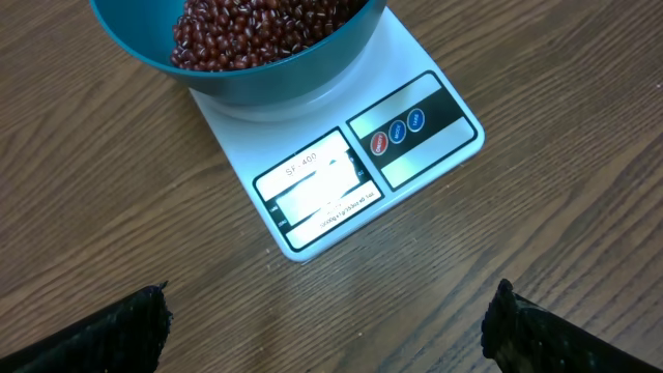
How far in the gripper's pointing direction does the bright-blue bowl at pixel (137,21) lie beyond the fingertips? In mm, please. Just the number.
141
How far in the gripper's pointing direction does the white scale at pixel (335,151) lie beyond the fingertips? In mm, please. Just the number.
136
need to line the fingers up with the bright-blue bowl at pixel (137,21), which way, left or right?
left
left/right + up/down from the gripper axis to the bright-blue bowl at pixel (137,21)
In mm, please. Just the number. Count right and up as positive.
-111, 74
